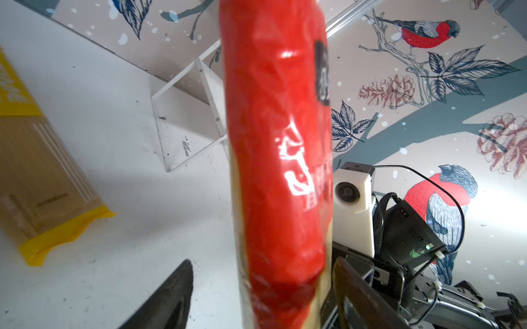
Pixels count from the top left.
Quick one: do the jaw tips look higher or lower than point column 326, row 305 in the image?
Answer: higher
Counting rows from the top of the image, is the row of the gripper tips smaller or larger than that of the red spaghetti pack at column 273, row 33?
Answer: larger
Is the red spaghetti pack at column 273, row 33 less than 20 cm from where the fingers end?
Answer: yes
